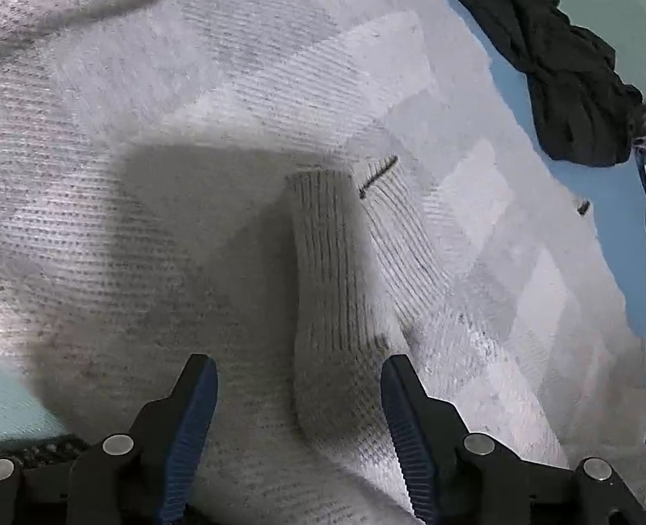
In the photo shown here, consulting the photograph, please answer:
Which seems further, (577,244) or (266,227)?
(577,244)

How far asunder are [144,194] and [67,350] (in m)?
0.06

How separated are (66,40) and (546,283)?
29.6cm

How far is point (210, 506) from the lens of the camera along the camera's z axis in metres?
0.12

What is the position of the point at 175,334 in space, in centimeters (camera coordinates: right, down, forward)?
(-5.0, 2.5, 13.4)

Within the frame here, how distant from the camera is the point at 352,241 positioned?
144mm

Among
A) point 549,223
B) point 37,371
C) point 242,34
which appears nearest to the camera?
point 37,371

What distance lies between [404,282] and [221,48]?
0.13 meters

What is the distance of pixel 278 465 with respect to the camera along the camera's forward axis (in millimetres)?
129

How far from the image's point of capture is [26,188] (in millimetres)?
116

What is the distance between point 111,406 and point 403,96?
7.85 inches

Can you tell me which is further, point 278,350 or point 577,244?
point 577,244

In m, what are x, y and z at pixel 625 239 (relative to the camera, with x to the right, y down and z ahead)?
(0.338, -0.025, 0.372)

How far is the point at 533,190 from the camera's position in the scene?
10.24 inches

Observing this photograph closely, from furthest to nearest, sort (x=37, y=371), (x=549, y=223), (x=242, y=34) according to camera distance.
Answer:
(x=549, y=223) > (x=242, y=34) > (x=37, y=371)

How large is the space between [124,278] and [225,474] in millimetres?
75

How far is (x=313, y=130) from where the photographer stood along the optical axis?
0.578ft

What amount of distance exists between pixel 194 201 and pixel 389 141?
0.10 m

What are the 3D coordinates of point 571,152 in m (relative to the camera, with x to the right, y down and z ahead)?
(0.227, -0.098, 0.319)

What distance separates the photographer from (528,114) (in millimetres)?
307

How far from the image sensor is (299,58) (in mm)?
177

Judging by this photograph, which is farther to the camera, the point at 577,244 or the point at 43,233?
the point at 577,244

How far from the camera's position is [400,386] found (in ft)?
0.33
